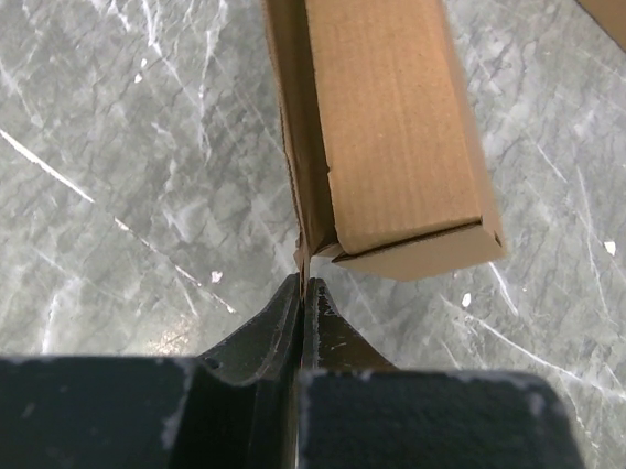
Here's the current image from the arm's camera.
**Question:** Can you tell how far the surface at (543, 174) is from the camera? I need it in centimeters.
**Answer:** About 27.1 cm.

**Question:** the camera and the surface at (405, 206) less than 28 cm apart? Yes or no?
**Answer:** Yes

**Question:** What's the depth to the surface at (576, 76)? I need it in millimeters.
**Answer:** I'd say 289 mm.

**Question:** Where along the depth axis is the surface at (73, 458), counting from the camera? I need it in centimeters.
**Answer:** It's 3.0 cm away.

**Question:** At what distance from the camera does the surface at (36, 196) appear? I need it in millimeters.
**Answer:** Somewhere near 227 mm.

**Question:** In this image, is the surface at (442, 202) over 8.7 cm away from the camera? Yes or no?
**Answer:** Yes

